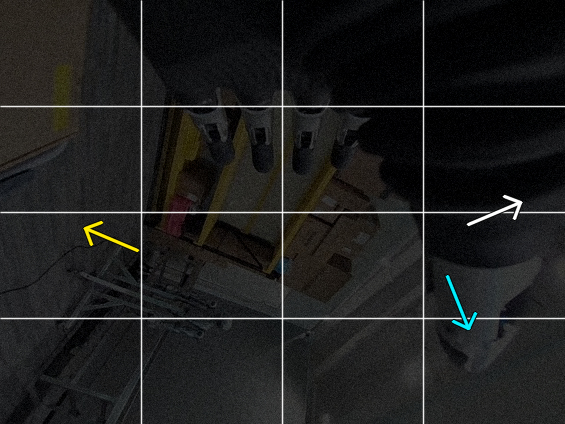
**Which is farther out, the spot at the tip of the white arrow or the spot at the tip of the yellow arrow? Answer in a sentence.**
The spot at the tip of the yellow arrow is further away.

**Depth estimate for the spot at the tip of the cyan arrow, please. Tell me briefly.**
Estimated at 0.09 m.

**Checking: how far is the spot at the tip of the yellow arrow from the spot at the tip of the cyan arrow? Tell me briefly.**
Approximately 2.06 m.

